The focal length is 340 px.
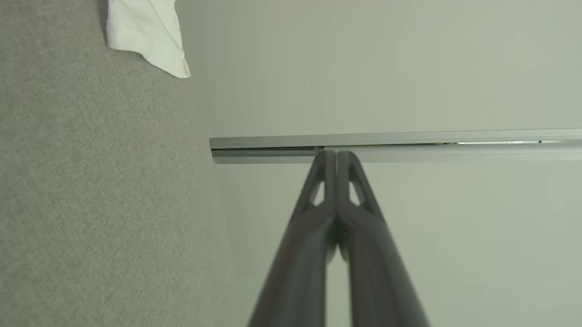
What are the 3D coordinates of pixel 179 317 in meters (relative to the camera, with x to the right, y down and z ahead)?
(-0.099, 0.139, 0.337)

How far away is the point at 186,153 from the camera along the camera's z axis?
1.190 feet

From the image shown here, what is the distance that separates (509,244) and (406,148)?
368 mm

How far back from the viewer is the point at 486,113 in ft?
2.127

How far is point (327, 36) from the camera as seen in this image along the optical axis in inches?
25.02

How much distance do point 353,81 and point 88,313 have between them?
1.861 ft

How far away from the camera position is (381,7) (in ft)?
1.959

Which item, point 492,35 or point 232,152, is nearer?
point 492,35

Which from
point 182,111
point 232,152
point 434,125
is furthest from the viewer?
point 232,152

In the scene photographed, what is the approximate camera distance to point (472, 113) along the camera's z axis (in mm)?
655

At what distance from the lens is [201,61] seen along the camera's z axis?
2.270ft

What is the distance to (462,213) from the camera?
2.488ft

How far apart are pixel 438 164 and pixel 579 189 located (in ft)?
1.081

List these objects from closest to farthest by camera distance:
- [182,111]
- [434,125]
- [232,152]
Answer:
[182,111]
[434,125]
[232,152]

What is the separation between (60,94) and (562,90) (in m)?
0.778

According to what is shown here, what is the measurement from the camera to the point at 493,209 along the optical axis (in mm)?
738

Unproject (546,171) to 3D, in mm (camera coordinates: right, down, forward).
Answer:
(557, 20, 674)

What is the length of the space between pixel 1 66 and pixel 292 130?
1.917ft

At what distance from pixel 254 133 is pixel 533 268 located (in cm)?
76.1

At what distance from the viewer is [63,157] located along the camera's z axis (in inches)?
8.31

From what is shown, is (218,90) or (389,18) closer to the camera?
(389,18)

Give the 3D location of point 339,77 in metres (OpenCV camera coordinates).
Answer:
(0.096, -0.174, 0.670)

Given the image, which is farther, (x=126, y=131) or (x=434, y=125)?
(x=434, y=125)
